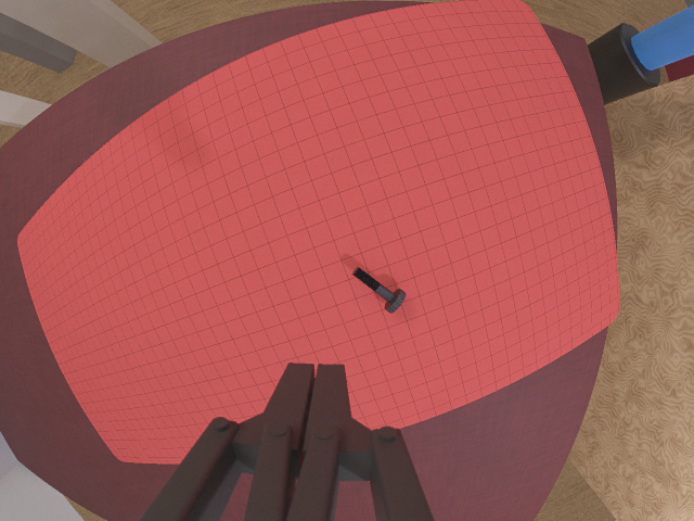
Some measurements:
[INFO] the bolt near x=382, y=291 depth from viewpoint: 8.2 inches
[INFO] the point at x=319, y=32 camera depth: 7.5 inches
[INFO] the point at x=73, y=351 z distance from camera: 9.4 inches
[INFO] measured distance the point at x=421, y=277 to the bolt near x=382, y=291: 1.4 inches
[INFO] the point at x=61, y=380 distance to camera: 9.9 inches
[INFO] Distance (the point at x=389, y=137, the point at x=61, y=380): 20.4 inches
